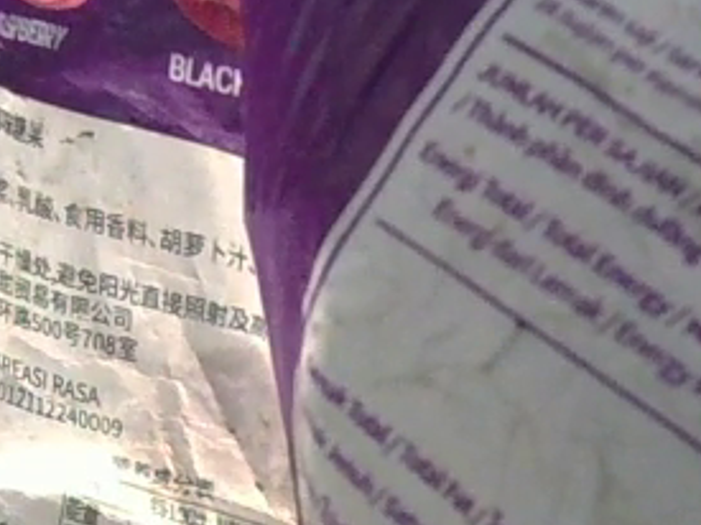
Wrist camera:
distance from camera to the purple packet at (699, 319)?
I'd estimate 5.2 cm.
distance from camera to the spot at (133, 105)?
I'd estimate 9.0 cm.
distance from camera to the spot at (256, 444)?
I'd estimate 9.2 cm.
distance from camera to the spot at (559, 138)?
I'd estimate 5.8 cm.
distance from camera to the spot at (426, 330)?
I'd estimate 5.7 cm.
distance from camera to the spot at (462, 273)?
I'd estimate 5.7 cm.
